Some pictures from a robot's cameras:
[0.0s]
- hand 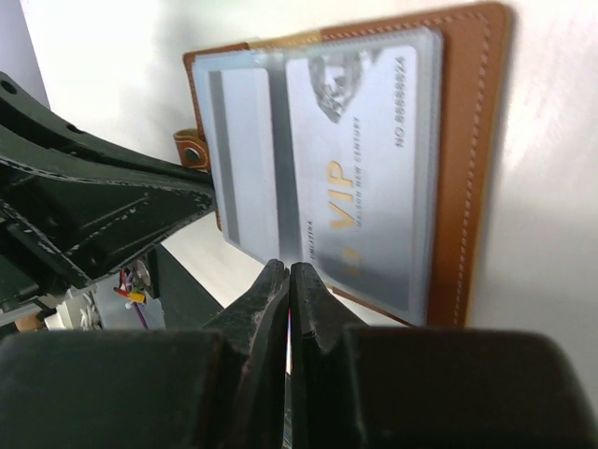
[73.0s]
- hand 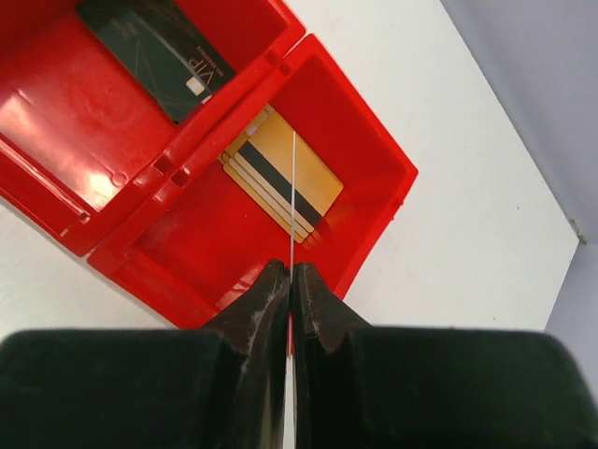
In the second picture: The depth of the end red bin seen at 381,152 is 24.9 cm.
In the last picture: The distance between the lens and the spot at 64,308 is 21.5 cm.
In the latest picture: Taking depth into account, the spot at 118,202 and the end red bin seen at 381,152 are 16.5 cm apart.
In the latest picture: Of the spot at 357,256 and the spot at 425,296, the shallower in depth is the spot at 357,256.
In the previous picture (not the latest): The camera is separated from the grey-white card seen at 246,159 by 17.0 cm.
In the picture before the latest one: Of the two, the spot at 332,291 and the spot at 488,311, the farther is the spot at 332,291.
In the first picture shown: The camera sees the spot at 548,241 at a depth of 9.7 cm.
